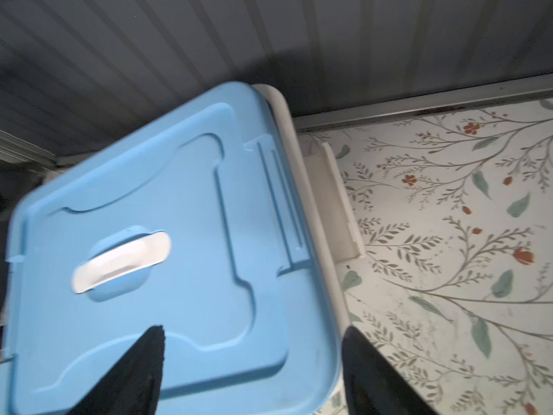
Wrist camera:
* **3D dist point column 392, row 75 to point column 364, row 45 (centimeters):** 6.8
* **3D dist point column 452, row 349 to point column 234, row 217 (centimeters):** 26.6
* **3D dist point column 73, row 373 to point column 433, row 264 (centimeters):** 36.7
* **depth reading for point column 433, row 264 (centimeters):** 30.9
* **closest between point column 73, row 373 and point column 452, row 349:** point column 73, row 373
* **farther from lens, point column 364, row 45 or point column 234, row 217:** point column 364, row 45
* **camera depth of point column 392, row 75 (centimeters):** 35.0
